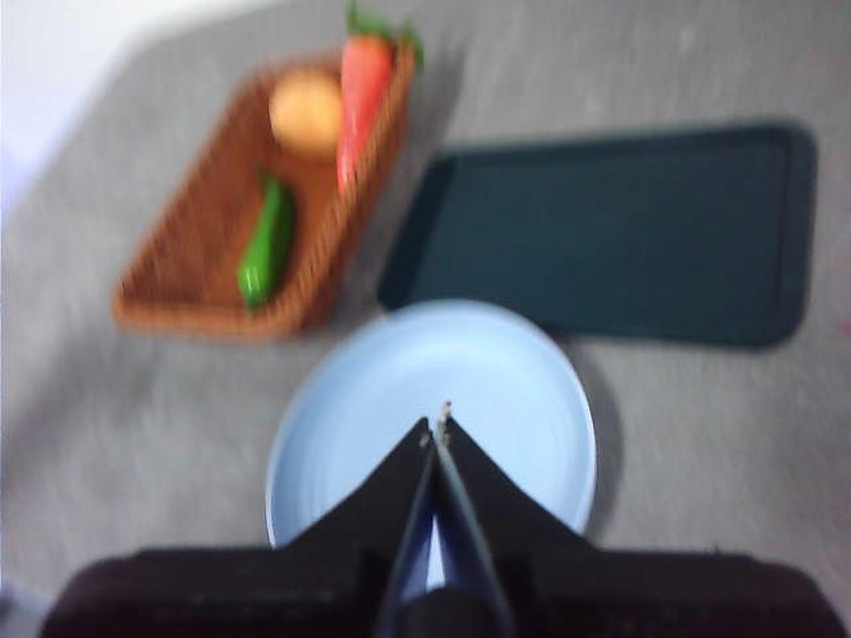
- How far should the hand move laterally to line up with the plate at (474, 355)? Give it in centimeters.
- Should be 2.4 cm to the right.
- From where this photo was taken, how far away is the plate at (474, 355)? Give it in centimeters.
- Roughly 38.2 cm.
- Question for the scene: gripper goes 71 cm ahead in its facing direction — is the wicker basket at (178, 285) still beyond it?
- no
